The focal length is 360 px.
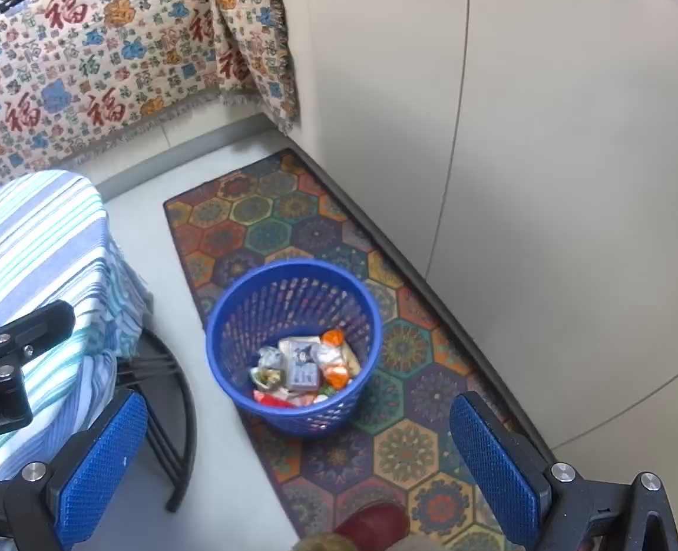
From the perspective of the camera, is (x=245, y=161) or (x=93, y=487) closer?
(x=93, y=487)

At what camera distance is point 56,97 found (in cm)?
71.3

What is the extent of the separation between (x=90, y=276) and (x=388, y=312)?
0.621 m

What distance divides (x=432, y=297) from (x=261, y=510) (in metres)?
0.546

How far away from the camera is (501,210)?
0.435m

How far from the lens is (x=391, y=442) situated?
0.639 m

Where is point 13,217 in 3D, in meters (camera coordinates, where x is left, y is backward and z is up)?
(0.496, -0.386, 0.099)

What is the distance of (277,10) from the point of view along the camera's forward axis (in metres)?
0.660

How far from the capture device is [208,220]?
1.004 m

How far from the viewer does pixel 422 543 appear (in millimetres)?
272

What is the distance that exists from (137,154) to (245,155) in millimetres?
381

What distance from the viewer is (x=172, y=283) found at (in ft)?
2.856

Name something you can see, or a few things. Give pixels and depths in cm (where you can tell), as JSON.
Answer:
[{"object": "blue basket", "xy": [237, 383]}, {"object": "trash", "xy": [305, 366], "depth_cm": 64.9}, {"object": "patterned mat", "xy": [408, 481], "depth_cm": 59.0}, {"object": "striped cover", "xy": [22, 254], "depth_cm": 33.2}]

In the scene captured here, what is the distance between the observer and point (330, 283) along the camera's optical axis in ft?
1.888

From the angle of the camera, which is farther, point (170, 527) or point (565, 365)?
point (170, 527)

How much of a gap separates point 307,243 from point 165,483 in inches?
26.37

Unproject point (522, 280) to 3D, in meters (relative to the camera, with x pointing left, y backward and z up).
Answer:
(-0.252, -0.450, -0.005)

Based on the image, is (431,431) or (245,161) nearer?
(431,431)
